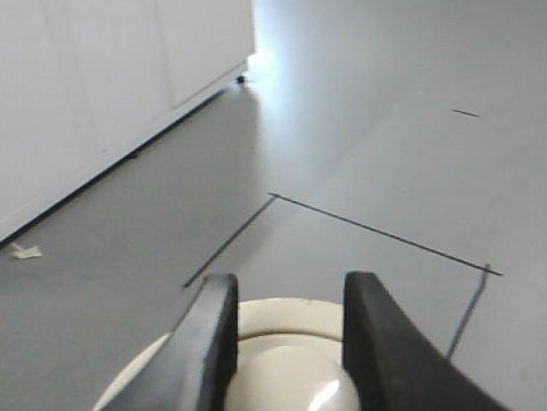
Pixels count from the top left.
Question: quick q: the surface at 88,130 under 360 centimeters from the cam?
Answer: yes

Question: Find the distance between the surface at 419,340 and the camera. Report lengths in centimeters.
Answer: 9.4

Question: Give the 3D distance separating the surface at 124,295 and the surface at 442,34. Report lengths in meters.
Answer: 1.894

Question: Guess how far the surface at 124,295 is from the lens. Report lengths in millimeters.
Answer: 1526

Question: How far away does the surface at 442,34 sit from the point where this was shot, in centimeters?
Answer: 272.9

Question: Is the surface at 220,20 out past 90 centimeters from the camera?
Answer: yes

